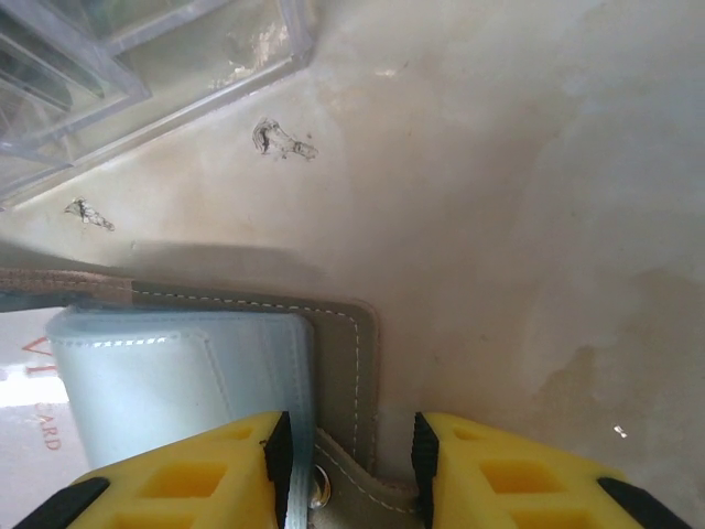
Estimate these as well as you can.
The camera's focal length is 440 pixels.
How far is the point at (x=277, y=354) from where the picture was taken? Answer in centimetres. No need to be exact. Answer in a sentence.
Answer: The point at (x=277, y=354) lies at roughly 9 cm from the camera.
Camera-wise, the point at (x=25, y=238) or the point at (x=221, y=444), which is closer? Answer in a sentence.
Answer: Of the point at (x=25, y=238) and the point at (x=221, y=444), the shallower in depth is the point at (x=221, y=444).
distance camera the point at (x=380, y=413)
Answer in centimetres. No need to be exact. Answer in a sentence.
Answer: The point at (x=380, y=413) is at a depth of 9 cm.
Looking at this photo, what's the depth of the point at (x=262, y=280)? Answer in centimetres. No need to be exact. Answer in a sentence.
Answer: The point at (x=262, y=280) is at a depth of 10 cm.
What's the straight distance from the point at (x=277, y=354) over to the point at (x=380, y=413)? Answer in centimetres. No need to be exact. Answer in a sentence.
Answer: Measured point to point, the point at (x=277, y=354) and the point at (x=380, y=413) are 3 cm apart.
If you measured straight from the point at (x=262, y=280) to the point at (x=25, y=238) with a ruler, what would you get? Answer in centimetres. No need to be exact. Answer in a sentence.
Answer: A string stretched from the point at (x=262, y=280) to the point at (x=25, y=238) would measure 7 cm.
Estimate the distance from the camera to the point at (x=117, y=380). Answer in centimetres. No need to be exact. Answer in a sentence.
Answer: The camera sees the point at (x=117, y=380) at a depth of 9 cm.
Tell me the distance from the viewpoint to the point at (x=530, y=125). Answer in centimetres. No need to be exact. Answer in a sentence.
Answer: The camera is separated from the point at (x=530, y=125) by 8 cm.
